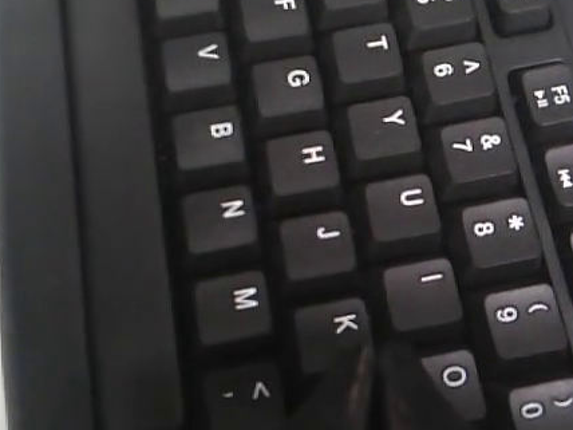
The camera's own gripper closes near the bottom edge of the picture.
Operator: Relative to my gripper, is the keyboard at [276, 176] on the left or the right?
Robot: left
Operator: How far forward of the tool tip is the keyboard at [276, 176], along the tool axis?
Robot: 37 mm
